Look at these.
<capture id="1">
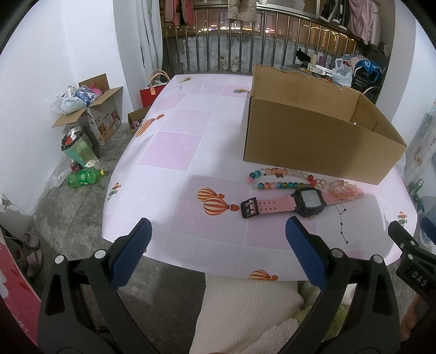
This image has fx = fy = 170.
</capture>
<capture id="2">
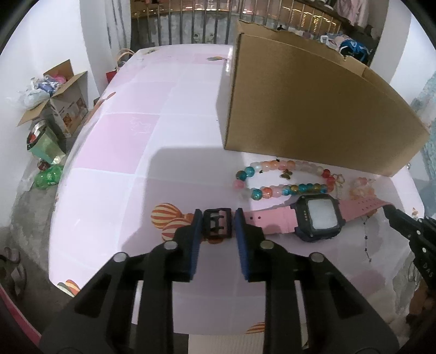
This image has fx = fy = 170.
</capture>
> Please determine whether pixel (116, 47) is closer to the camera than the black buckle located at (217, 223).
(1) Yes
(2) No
2
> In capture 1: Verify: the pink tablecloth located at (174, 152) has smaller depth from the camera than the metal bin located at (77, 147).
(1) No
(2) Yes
2
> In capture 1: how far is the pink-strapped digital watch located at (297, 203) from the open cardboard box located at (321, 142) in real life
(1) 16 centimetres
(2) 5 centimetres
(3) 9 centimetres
3
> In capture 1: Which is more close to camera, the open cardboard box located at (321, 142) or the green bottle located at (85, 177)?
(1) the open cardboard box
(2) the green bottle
1
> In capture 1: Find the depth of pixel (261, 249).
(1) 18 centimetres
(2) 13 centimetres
1
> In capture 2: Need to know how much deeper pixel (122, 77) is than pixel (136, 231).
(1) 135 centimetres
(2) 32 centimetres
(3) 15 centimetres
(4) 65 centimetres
3
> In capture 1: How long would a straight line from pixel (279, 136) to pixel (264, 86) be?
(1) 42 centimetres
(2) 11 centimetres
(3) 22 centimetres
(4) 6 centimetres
3
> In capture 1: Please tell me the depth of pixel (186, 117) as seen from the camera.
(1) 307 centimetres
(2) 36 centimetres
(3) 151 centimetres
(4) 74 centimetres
2
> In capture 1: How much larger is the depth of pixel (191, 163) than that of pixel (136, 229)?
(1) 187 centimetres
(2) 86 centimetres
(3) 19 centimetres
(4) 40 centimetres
3
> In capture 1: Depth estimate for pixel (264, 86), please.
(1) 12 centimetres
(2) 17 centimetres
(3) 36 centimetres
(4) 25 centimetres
3
